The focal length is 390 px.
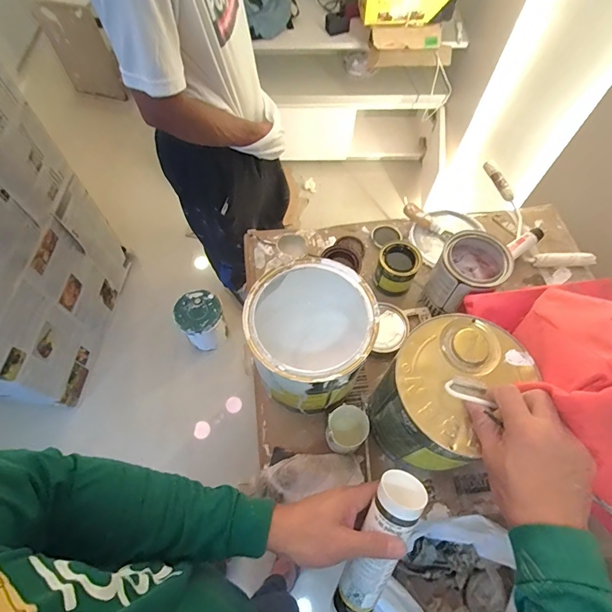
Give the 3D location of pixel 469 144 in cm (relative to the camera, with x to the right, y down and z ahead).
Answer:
(62.8, -61.9, 148.0)

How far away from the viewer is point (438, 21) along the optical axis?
138.0cm

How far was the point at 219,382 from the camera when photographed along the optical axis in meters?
1.59

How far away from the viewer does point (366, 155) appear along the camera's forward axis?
2.01 meters

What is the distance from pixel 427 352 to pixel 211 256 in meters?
0.95

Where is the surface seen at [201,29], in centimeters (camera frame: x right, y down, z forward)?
(-17.6, -46.4, 64.7)

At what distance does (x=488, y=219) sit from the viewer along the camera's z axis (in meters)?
0.81

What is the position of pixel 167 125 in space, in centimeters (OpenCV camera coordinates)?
(-25.6, -33.4, 71.1)

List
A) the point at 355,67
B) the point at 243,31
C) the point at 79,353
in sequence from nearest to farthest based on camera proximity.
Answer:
the point at 243,31
the point at 79,353
the point at 355,67

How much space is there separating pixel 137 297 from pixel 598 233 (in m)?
1.64

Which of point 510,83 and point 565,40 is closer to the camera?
point 565,40

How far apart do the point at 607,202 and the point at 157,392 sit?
157.1cm

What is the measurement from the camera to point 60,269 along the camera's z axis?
1.27m

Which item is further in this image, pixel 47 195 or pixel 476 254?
pixel 47 195

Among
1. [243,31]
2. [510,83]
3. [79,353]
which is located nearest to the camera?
[243,31]

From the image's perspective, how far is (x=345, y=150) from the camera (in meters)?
1.98

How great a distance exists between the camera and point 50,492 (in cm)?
33.8

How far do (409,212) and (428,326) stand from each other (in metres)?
0.37

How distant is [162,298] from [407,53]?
4.560ft

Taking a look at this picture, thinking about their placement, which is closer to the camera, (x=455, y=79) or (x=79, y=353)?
(x=79, y=353)

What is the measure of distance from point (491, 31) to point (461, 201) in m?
0.72

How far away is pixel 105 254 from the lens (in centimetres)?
152.5

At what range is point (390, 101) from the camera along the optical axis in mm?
1747
